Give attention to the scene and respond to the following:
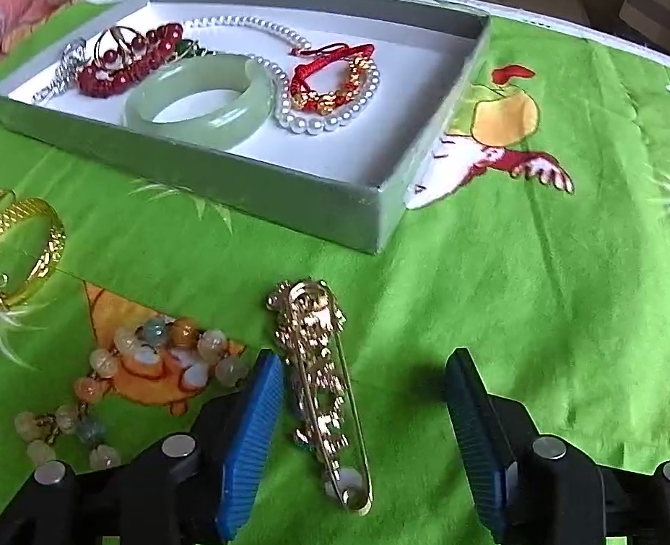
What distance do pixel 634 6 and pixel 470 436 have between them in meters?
0.74

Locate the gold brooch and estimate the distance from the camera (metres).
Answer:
(321,376), 0.127 metres

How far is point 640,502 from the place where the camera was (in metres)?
0.06

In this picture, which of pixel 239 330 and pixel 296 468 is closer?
pixel 296 468

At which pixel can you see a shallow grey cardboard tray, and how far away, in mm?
[216,174], 160 mm

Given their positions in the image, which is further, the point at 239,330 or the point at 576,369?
the point at 239,330

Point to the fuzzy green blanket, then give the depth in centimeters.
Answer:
(614, 297), 13.7 centimeters

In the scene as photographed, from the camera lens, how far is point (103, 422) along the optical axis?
0.407 feet

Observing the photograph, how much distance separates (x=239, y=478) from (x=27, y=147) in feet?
0.84

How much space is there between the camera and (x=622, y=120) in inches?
8.07

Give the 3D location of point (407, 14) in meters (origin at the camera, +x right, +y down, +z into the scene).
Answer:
(0.043, -0.160, 0.240)

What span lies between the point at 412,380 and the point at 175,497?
0.08 m

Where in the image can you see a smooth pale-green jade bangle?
(202,102)

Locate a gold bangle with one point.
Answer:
[18, 243]

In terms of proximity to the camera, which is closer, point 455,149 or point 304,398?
point 304,398

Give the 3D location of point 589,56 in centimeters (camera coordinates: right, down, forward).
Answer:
(18.0, -15.4, 25.3)

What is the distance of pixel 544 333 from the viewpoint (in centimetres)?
13.2

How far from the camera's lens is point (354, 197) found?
0.14 meters

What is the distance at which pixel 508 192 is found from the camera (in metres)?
0.17

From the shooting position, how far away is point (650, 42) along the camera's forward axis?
0.48 metres

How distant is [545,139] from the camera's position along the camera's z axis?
0.19 metres

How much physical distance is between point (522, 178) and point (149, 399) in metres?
0.17
